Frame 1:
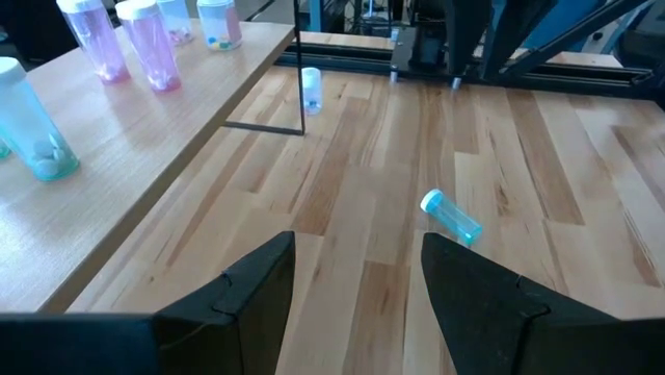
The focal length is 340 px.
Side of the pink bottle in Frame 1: left.
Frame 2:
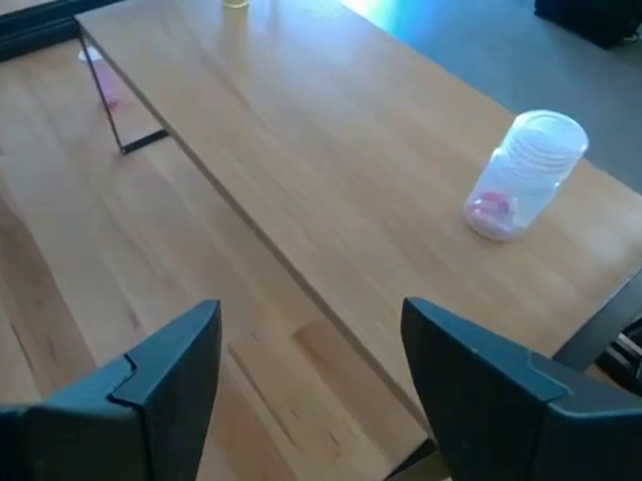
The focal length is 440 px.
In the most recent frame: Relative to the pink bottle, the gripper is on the left.
